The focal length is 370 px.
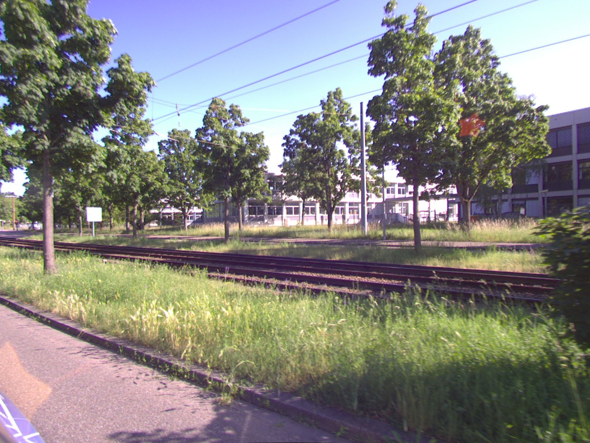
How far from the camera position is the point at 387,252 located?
15.1 metres

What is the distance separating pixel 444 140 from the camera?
13.9 metres

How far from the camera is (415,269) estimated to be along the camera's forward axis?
492 inches

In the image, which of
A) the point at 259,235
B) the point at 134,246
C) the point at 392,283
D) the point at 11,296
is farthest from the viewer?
the point at 259,235

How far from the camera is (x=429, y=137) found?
12897mm

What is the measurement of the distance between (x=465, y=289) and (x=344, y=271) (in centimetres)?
487

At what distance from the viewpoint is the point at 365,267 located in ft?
42.2

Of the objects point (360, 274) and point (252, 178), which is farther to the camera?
point (252, 178)

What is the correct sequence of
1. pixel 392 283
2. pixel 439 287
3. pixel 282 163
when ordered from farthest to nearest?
1. pixel 282 163
2. pixel 392 283
3. pixel 439 287

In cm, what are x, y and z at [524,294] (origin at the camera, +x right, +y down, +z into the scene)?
(492, 152, 792)

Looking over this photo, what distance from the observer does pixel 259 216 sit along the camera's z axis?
67801 millimetres

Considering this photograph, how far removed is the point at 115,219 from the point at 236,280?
6699 centimetres

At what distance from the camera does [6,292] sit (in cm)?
778

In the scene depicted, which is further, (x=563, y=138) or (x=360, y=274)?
(x=563, y=138)

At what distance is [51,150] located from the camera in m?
9.92

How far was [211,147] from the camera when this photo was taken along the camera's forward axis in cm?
2305

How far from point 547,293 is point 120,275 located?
10208 mm

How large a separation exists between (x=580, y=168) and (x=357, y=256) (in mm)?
41407

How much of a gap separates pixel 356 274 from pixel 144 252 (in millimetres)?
16342

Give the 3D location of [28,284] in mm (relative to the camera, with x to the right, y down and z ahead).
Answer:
(-5400, 1236, 7444)

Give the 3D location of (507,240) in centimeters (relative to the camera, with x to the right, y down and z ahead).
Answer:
(1315, 113, 2288)

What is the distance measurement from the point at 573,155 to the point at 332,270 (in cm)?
4322

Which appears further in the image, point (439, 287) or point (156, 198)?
point (156, 198)
